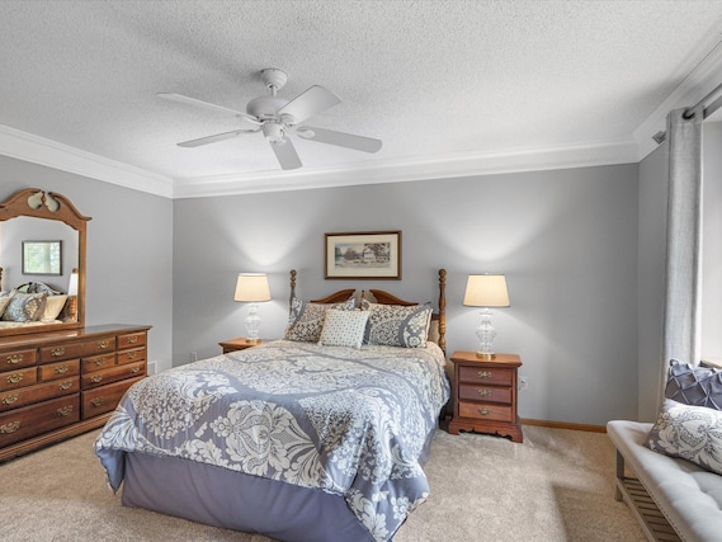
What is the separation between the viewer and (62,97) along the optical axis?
2.74 meters

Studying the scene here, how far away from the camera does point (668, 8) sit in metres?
1.86

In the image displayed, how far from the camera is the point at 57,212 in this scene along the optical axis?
3766 mm

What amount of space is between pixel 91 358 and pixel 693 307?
4.58 meters

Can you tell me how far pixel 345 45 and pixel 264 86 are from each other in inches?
27.6

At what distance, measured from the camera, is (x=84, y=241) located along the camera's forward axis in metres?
4.00

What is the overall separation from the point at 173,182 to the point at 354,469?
454cm

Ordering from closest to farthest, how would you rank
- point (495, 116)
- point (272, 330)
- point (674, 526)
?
point (674, 526) → point (495, 116) → point (272, 330)

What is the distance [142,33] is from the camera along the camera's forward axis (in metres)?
2.03

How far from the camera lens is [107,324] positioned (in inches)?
167

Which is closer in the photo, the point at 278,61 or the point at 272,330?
the point at 278,61

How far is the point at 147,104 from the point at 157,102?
0.11 meters

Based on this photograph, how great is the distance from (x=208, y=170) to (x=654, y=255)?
449 cm

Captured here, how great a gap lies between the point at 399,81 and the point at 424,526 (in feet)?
8.57

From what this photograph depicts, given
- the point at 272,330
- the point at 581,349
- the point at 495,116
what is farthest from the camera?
the point at 272,330

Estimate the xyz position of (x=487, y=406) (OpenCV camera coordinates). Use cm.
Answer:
(109, 117, 348)

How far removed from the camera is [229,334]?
4.93 metres

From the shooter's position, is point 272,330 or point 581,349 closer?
point 581,349

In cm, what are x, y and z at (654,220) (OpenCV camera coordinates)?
(232, -40, 323)

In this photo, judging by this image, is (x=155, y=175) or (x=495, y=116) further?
(x=155, y=175)

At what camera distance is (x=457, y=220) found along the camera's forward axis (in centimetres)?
407

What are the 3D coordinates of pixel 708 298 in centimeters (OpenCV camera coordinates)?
(225, 18, 264)

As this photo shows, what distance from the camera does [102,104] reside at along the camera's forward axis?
9.37 feet
